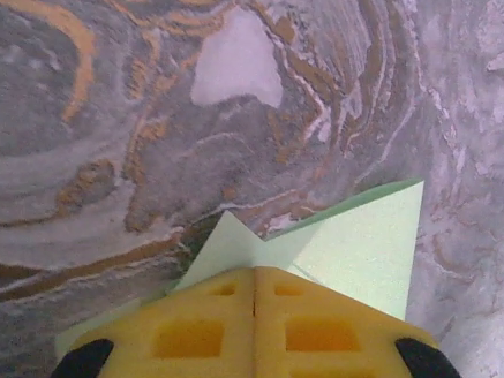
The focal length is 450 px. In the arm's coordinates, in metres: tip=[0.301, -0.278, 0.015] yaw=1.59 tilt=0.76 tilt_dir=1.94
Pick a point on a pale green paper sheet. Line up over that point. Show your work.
Pale green paper sheet: at (352, 248)
Where the gripper would land: (244, 289)
Gap right in the picture ~ 0.037 m
Gap up in the picture ~ -0.004 m
Picture right, in the arm's axes = (cos(yaw), sin(yaw)) = (cos(1.59), sin(1.59)) = (-0.019, 1.000)
Picture up, in the arm's axes = (-sin(yaw), cos(yaw)) = (-1.000, -0.019)
Move = gap right * picture right + gap up * picture up = 0.037 * (-0.019, 1.000) + (-0.004) * (-1.000, -0.019) = (0.003, 0.037) m
New position = tip + move = (0.301, -0.278) + (0.003, 0.037) = (0.304, -0.241) m
Length of the move = sqrt(0.003**2 + 0.037**2) = 0.037 m
Lined up before the move (within 0.02 m)? 0.037 >= 0.02, so no
